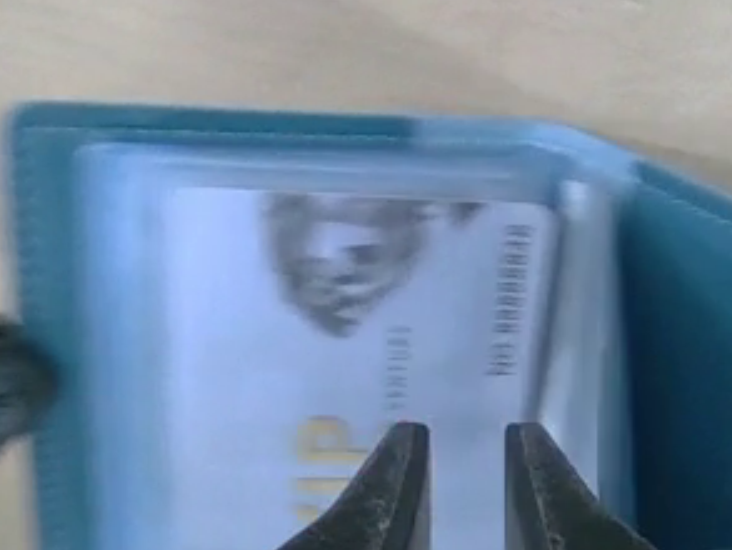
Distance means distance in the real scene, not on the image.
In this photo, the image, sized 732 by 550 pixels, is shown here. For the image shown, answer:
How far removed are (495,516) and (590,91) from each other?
69mm

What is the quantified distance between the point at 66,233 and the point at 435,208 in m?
0.056

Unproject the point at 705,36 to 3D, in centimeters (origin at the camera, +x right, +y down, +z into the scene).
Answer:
(4.8, -3.4, 15.1)

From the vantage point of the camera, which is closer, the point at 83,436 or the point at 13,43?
the point at 83,436

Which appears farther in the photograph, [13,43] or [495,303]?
[13,43]

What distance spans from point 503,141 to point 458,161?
1.1 centimetres

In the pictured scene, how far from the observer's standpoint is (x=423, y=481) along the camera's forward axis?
0.124 metres

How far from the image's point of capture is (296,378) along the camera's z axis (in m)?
0.166

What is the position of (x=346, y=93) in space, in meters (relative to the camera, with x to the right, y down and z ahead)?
(-0.003, -0.031, 0.188)

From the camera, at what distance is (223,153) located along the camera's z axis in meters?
0.159

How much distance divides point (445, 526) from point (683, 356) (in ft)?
0.156

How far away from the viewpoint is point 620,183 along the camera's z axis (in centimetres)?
16.1

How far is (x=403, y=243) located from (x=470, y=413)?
30 mm

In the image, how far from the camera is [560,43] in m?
0.164

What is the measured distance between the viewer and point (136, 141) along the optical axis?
0.532 ft

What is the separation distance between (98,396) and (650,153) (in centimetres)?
9.4

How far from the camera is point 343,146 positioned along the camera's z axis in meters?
0.164

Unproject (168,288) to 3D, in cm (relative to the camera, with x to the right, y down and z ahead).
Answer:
(-2.8, 0.2, 16.3)

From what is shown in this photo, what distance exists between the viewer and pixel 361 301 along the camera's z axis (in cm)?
16.2

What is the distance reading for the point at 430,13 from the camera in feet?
0.576

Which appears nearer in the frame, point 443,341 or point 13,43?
point 443,341
